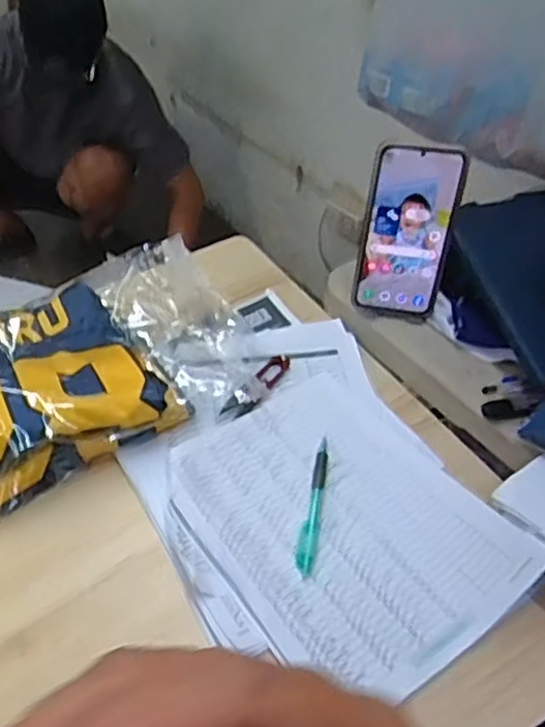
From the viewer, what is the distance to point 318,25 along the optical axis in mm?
1549

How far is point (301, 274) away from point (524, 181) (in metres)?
1.071

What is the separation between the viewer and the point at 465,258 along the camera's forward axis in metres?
0.722

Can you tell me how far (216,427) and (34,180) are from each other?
59.97 inches

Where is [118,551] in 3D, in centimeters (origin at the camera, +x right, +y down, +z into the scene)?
(-13.3, 16.2, 58.0)

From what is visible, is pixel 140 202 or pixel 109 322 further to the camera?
pixel 140 202

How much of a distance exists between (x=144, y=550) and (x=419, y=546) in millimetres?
233

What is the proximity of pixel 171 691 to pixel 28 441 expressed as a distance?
489mm

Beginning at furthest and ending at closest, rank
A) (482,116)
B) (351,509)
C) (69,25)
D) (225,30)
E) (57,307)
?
(225,30) > (69,25) > (482,116) > (57,307) > (351,509)

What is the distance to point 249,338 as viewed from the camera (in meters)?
0.730

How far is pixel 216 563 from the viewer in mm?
567

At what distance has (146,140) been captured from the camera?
5.857ft

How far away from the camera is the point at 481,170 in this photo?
790 mm

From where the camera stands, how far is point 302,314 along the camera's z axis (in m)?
0.810

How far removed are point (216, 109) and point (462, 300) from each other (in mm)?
1575

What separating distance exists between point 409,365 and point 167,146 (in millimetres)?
1287

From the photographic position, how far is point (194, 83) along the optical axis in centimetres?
215.3

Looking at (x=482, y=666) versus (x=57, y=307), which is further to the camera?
(x=57, y=307)

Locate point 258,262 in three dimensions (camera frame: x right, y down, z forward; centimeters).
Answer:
(-2.0, -12.0, 85.9)

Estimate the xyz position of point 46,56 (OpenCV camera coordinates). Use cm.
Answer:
(-48.7, -65.1, 151.2)

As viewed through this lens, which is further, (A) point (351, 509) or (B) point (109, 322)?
(B) point (109, 322)

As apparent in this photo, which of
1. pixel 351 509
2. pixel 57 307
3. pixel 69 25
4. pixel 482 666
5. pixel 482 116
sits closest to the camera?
pixel 482 666

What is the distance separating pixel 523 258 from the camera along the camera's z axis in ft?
2.369
